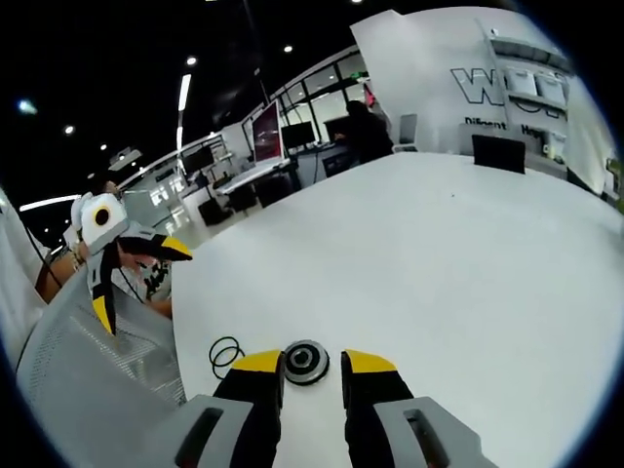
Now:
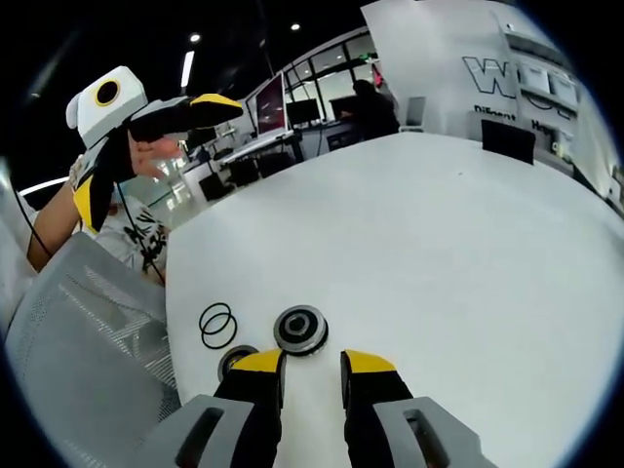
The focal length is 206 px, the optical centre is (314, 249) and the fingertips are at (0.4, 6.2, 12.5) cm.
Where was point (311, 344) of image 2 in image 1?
[314, 375]
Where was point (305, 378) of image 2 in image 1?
[309, 403]
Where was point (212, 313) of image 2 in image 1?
[220, 346]
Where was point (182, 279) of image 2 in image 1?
[189, 312]
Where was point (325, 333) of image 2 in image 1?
[326, 364]
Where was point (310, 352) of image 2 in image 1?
[314, 381]
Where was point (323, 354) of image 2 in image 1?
[325, 382]
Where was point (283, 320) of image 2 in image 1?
[288, 354]
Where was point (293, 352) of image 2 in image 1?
[298, 382]
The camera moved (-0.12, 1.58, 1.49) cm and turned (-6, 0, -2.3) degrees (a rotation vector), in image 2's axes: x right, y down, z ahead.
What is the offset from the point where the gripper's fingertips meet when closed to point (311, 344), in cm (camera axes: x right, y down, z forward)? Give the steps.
In image 1: (314, 375)
Lens distortion: too large to triangulate
Depth ~ 13.7 cm
Right of the camera ~ -0.2 cm
Down from the camera ~ 6.9 cm
From the fingertips = (right, down, depth) - fingertips = (-0.2, 6.9, 13.7) - (0.4, 6.2, 12.5) = (-0.6, 0.7, 1.2) cm
Between the fingers? maybe
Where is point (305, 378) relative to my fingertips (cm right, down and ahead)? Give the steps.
In image 1: (309, 403)
Lens distortion: too large to triangulate
Depth ~ 13.2 cm
Right of the camera ~ -0.6 cm
Down from the camera ~ 9.6 cm
From the fingertips = (right, down, depth) - fingertips = (-0.6, 9.6, 13.2) - (0.4, 6.2, 12.5) = (-1.0, 3.4, 0.7) cm
Between the fingers? no
